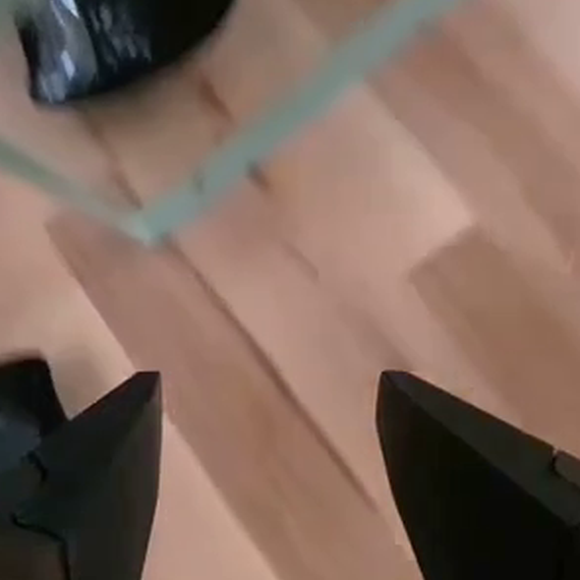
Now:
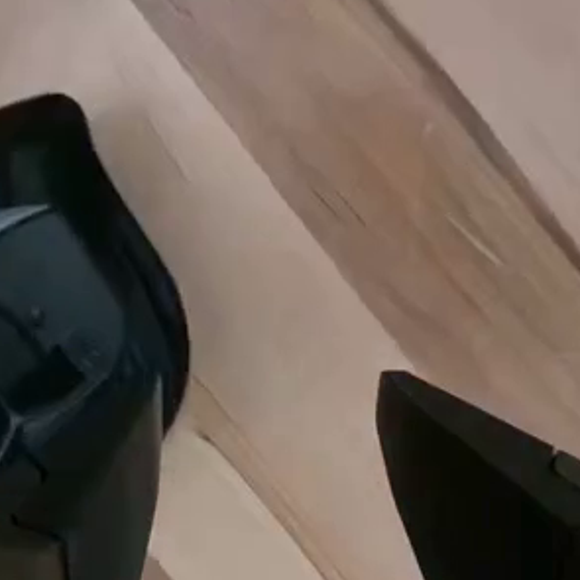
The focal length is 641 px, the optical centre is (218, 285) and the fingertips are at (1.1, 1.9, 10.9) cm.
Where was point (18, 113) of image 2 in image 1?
[11, 367]
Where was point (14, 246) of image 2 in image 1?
[0, 441]
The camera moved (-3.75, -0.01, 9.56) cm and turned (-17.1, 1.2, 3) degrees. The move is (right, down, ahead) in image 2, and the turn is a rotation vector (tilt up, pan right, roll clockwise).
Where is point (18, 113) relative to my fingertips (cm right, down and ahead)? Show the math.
In image 1: (11, 367)
Lens distortion: small
Corrected for the turn = (11, 367) rotated by (17.1, -1.2, -3) degrees = (-5, 185)
Disparity in y = 185 - 113 = 72 px
Pixels from centre = 185 - 285 = -100 px
Depth = (focal length * move down - pixels from centre * move ahead) / disparity = (641 * (-0.01) - (-100) * 9.56) / 72 = (-6.41 - (-956)) / 72 = 949.59 / 72 = 13.2 cm
Right of the camera = (x - centre x) * depth / focal length = (18 - 218) * 13.2 / 641 = -4.1 cm
Down from the camera = (y - centre y) * depth / focal length = (113 - 285) * 13.2 / 641 = -3.5 cm
Offset = (right, down, depth) - fingertips = (-4.1, -3.5, 13.2) - (1.1, 1.9, 10.9) = (-5.2, -5.4, 2.3) cm
If I closed now, would that point be between the fingertips? no
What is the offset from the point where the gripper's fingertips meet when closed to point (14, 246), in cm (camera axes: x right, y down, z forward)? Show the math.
In image 1: (0, 441)
Lens distortion: small, but the point shifts too little to triangulate reliably
Estimated depth: about 14.6 cm
Right of the camera = (x - centre x) * depth / focal length = (14 - 218) * 14.6 / 641 = -4.6 cm
Down from the camera = (y - centre y) * depth / focal length = (246 - 285) * 14.6 / 641 = -0.9 cm
Offset = (right, down, depth) - fingertips = (-4.6, -0.9, 14.6) - (1.1, 1.9, 10.9) = (-5.7, -2.8, 3.7) cm
If I closed now, would that point be between the fingertips? no
